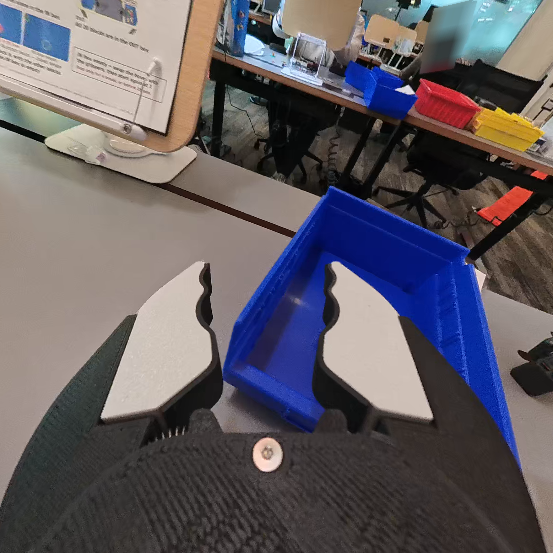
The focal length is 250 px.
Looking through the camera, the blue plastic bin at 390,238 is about thirty-nine centimetres away.
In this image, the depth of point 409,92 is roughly one hundred thirty centimetres.
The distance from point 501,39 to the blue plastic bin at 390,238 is seven hundred eighty-seven centimetres.
